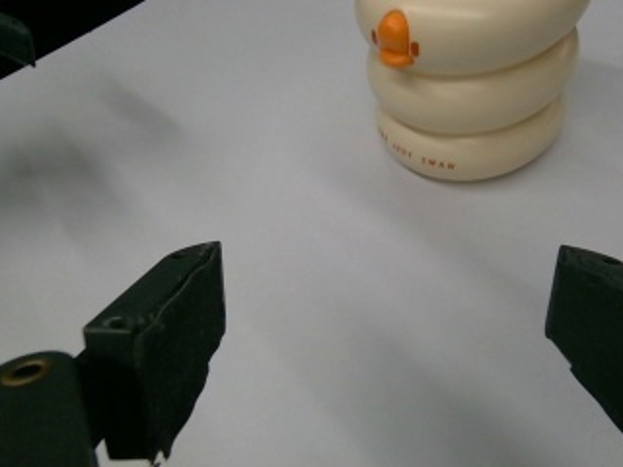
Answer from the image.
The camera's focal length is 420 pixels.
- Depth check: which is nearer the camera, the spot at (x=36, y=434) or the spot at (x=363, y=403)?
[A] the spot at (x=363, y=403)
[B] the spot at (x=36, y=434)
- B
- Which would the camera see as farther away: the spot at (x=67, y=362) or the holder near (x=472, y=88)?
[A] the holder near (x=472, y=88)
[B] the spot at (x=67, y=362)
- A
- In terms of depth, which comes first from the camera: the spot at (x=365, y=265) or the spot at (x=273, y=127)?
[A] the spot at (x=365, y=265)
[B] the spot at (x=273, y=127)
- A
- camera to the spot at (x=143, y=325) distance pls
[A] 499 millimetres
[B] 255 millimetres
[C] 66 millimetres
[D] 130 millimetres
- C
- How much distance separates the camera from the spot at (x=464, y=166)?
[A] 373 millimetres
[B] 1213 millimetres
[C] 207 millimetres
[D] 672 millimetres
- C
- Give me the direct distance from the holder near (x=472, y=88) to the spot at (x=36, y=434).
[A] 181 millimetres
[B] 106 millimetres
- A
- Find the real distance, not the image one, between the spot at (x=365, y=265) and the spot at (x=143, y=325).
[A] 71 millimetres
[B] 339 millimetres
[C] 155 millimetres
- C
